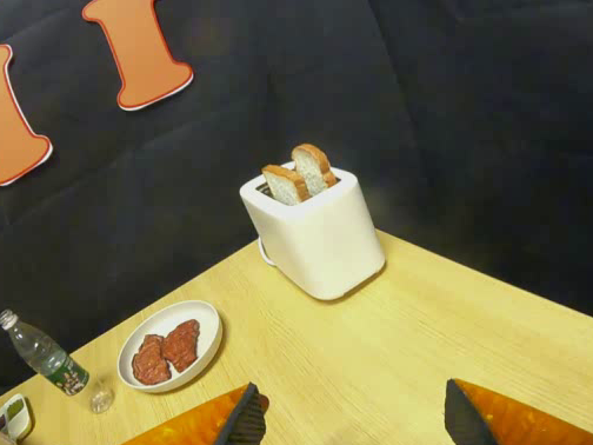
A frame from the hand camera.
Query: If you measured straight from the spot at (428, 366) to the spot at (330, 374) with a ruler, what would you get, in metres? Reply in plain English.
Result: Close to 0.110m.
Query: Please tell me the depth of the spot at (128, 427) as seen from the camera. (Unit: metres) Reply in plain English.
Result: I'd estimate 0.411m.
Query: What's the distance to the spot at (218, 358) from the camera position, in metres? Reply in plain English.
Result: I'd say 0.486m.
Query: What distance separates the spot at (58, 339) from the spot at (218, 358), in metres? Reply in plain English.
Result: Best guess: 0.513m.
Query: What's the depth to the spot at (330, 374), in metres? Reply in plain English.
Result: Roughly 0.382m from the viewpoint.
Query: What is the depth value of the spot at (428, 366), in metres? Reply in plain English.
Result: I'd say 0.336m.
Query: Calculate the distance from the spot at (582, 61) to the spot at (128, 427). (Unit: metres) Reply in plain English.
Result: approx 0.961m
